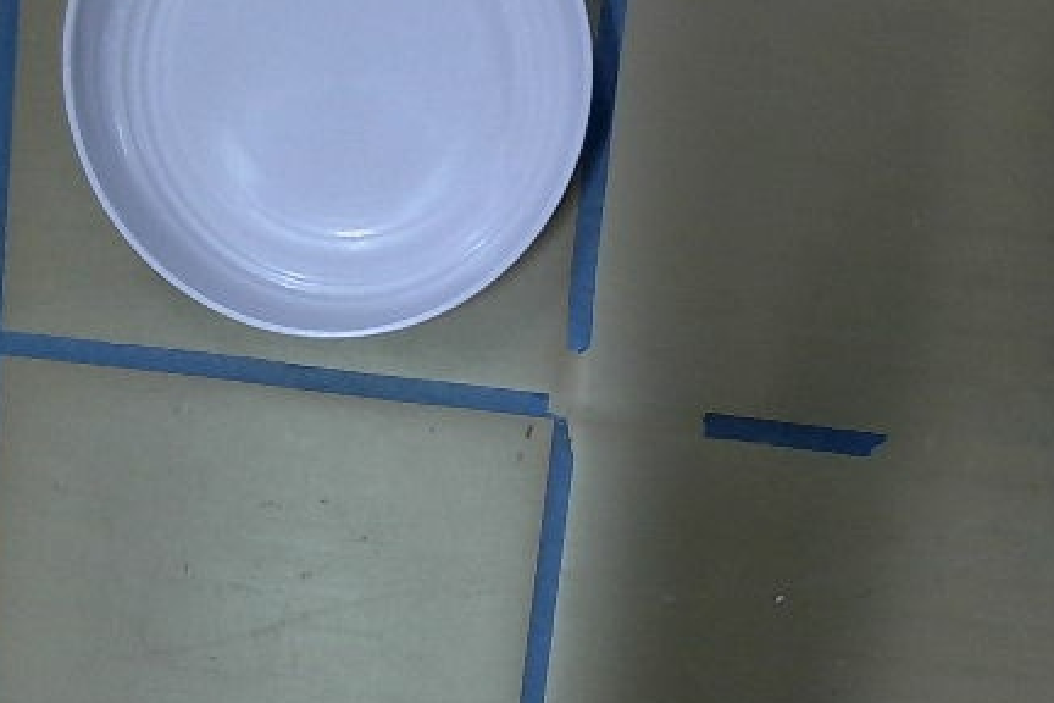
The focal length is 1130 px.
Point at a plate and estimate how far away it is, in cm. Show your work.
Location: (330, 37)
Edge pixels: (64, 76), (589, 76)
Apparent size = 589 - 64 = 525 px
Actual size ≈ 19.9 cm
Distance from the camera = focal length * actual size / apparent size = 1130 * 19.9 / 525 = 42.8 cm
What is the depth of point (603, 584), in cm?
47.2
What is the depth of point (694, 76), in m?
0.445
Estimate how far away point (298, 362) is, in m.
0.464
